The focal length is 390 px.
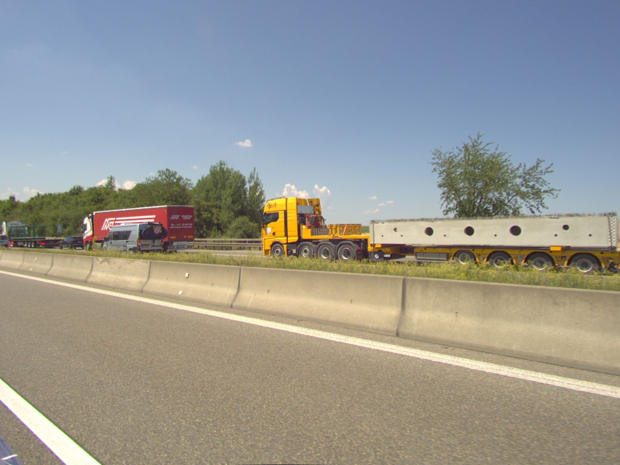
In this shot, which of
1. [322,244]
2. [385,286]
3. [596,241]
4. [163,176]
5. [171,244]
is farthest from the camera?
[163,176]

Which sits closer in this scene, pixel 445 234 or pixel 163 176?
pixel 445 234

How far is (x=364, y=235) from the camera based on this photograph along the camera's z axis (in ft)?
73.5

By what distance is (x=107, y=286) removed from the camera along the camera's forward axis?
430 inches

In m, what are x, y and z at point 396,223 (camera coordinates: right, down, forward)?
(4.08, -0.45, 18.79)

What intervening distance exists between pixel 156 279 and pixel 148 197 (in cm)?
5960

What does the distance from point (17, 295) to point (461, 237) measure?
52.1 feet

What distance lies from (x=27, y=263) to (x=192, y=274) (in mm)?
11771

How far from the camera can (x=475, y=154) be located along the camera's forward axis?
3158 centimetres

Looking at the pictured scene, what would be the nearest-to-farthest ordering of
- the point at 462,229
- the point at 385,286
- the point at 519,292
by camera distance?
1. the point at 519,292
2. the point at 385,286
3. the point at 462,229

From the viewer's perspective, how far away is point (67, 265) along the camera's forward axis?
13194 mm

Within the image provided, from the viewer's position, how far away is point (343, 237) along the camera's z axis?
68.3 feet

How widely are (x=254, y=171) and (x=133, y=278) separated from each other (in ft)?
196

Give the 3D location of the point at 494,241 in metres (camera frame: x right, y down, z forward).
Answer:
(7.36, 0.35, 16.06)

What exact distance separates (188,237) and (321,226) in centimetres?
1498

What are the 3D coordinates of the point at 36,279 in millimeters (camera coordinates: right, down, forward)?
(-9870, 1649, 13308)

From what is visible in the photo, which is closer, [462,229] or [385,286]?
[385,286]

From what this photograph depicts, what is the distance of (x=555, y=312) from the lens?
15.1ft

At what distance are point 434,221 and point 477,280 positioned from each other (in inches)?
583

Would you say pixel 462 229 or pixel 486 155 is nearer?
pixel 462 229

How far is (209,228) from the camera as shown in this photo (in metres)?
59.7

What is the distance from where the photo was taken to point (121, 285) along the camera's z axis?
10.4m

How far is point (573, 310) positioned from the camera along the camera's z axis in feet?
14.9
